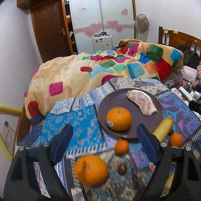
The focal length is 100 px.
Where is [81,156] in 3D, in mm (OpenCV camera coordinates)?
(-49, 137, 200)

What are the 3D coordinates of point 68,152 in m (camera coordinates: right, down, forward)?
(-0.084, 0.136, 0.210)

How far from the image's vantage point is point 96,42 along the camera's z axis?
1440mm

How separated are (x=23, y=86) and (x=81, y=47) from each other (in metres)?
1.358

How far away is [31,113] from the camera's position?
0.497 m

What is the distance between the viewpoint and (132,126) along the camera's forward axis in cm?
23.4

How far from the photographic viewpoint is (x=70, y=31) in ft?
4.845

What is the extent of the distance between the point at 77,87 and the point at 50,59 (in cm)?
230.8

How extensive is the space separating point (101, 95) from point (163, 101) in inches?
10.71

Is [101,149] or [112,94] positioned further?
[112,94]

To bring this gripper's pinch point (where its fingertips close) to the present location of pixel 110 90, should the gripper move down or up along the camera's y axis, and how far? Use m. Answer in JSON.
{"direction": "up", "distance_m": 0.080}

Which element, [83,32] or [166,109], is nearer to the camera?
[166,109]

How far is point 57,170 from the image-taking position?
0.568ft

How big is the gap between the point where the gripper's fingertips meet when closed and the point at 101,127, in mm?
132

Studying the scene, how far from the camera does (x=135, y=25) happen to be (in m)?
1.171

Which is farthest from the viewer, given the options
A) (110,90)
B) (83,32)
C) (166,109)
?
(83,32)

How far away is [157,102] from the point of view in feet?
0.863

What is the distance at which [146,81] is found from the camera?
514mm

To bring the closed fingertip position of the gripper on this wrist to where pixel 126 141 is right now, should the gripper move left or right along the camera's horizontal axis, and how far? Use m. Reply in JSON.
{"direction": "right", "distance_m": 0.051}

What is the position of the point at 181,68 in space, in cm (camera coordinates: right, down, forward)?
(68.5, -27.4, 55.8)

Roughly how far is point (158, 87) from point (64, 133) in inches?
14.63

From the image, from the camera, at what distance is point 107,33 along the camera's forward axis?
5.334ft

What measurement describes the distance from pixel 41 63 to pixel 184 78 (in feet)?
9.900

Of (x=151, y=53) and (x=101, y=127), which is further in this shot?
(x=151, y=53)

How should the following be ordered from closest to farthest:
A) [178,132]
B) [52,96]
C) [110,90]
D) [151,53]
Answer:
[178,132]
[110,90]
[52,96]
[151,53]

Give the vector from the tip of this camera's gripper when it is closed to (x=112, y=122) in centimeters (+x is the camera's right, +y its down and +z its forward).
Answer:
(2.1, 1.5, 8.0)

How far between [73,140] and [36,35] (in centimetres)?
273.2
